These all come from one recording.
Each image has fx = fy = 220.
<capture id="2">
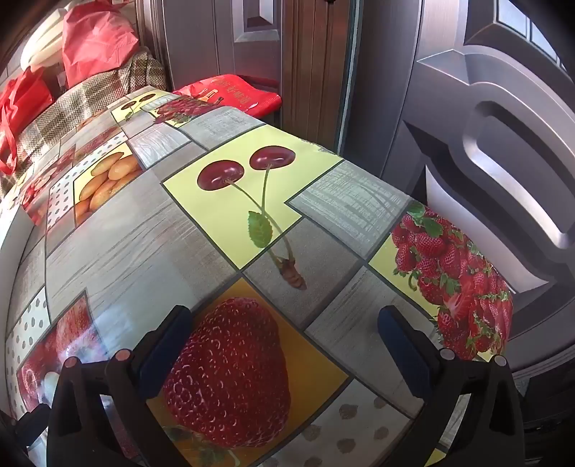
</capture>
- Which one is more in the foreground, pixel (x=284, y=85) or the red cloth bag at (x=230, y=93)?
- Pixel (x=284, y=85) is in front.
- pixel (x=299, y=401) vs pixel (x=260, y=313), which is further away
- The farther one is pixel (x=260, y=313).
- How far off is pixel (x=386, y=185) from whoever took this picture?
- Approximately 16cm.
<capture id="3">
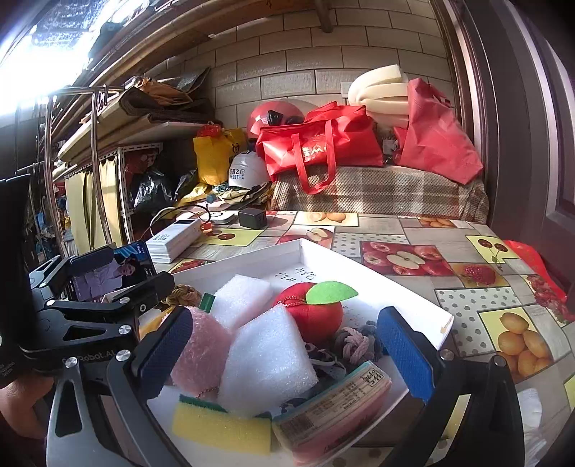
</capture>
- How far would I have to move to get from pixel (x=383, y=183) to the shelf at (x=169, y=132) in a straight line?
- I'd say 89cm.
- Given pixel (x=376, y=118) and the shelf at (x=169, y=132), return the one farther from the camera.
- Farther: the shelf at (x=169, y=132)
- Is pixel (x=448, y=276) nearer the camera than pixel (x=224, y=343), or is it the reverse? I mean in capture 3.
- It's pixel (x=224, y=343).
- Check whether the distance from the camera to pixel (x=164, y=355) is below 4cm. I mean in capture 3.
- No.
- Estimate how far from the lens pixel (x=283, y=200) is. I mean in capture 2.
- It's roughly 15cm from the lens.
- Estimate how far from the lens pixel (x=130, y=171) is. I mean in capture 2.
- It's about 18cm away.
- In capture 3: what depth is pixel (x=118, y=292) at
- Roughly 21cm.
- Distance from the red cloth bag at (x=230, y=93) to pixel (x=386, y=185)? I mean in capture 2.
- Best guess: 57cm.
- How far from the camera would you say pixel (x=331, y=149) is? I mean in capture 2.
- Roughly 33cm from the viewpoint.
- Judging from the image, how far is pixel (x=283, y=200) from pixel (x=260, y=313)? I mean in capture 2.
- Looks like 8cm.
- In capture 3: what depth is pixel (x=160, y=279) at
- Looks like 13cm.
